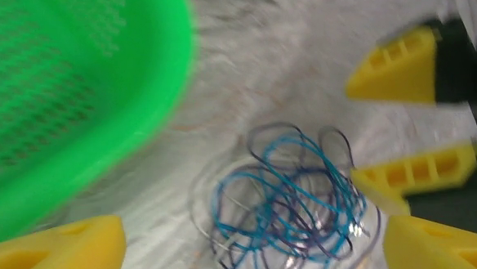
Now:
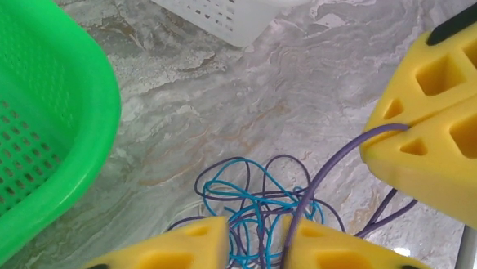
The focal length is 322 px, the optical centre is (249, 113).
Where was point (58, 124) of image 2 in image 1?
[92, 55]
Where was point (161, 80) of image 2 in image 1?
[196, 24]
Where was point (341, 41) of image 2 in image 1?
[372, 12]
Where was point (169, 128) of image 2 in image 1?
[204, 76]
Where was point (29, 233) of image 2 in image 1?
[108, 160]
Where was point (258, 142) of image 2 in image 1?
[289, 102]
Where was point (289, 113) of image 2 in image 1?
[320, 77]
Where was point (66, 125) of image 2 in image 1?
[103, 56]
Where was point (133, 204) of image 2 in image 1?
[166, 147]
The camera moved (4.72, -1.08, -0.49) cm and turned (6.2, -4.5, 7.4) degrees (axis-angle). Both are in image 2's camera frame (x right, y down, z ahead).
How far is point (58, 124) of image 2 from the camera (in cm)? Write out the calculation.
Same point in image 1: (92, 55)
Lens distortion: small
Without the rotation = (92, 55) rotated by (-6.2, 4.5, -7.4) degrees = (120, 110)
Parallax in x = 120 - 58 = 62 px
Pixels from centre = 120 - 249 = -129 px
Depth = (focal length × move right - pixels from centre × move ahead) / parallax = (322 × 4.72 - (-129) × (-0.49)) / 62 = (1519.84 - 63.21) / 62 = 1456.63 / 62 = 23.5 cm
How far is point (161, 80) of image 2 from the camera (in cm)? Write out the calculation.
Same point in image 1: (196, 24)
Lens distortion: small
Without the rotation = (196, 24) rotated by (-6.2, 4.5, -7.4) degrees = (214, 67)
Parallax in x = 214 - 161 = 53 px
Pixels from centre = 214 - 249 = -35 px
Depth = (focal length × move right - pixels from centre × move ahead) / parallax = (322 × 4.72 - (-35) × (-0.49)) / 53 = (1519.84 - 17.15) / 53 = 1502.69 / 53 = 28.4 cm
